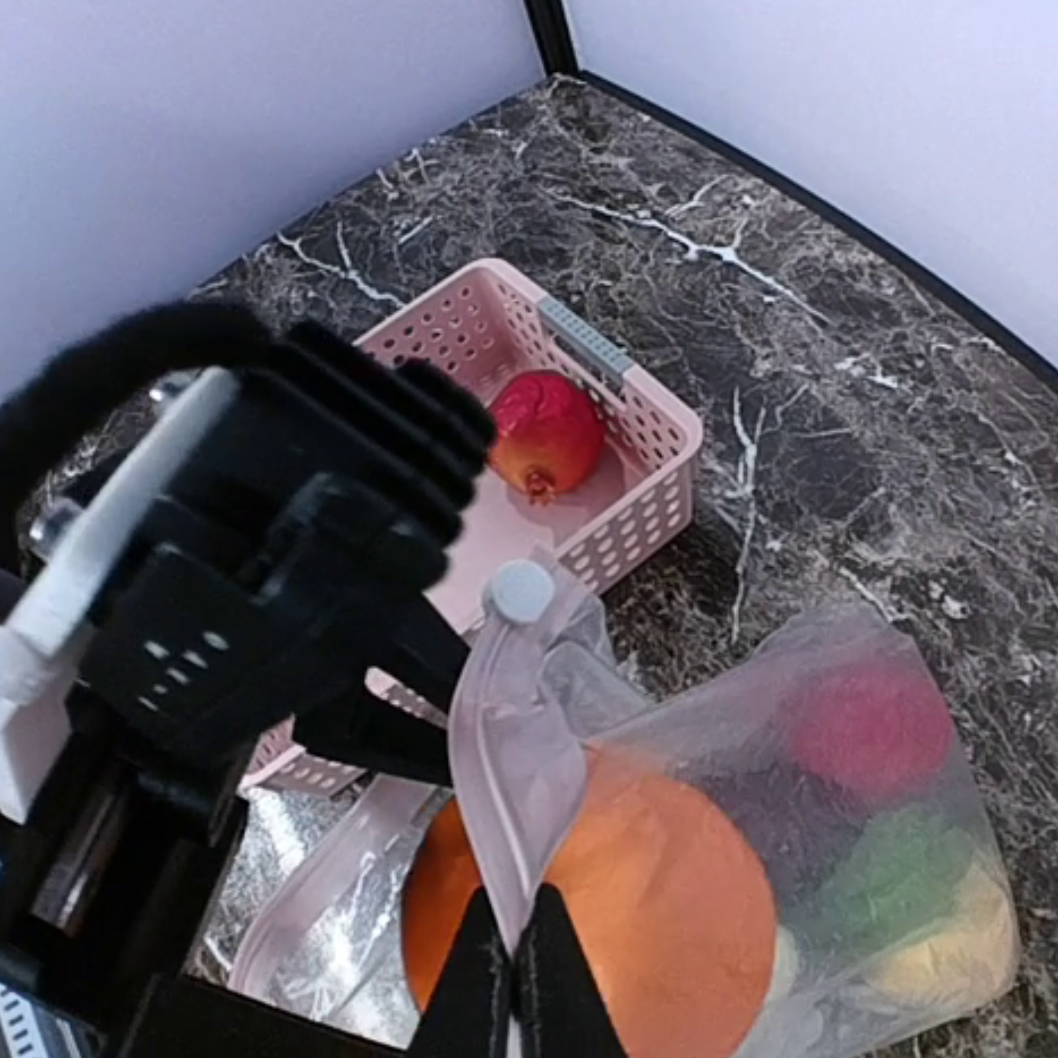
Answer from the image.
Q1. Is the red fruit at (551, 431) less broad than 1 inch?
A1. No

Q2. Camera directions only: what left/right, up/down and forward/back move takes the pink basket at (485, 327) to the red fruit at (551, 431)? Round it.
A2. 2 inches right, 3 inches down and 3 inches back

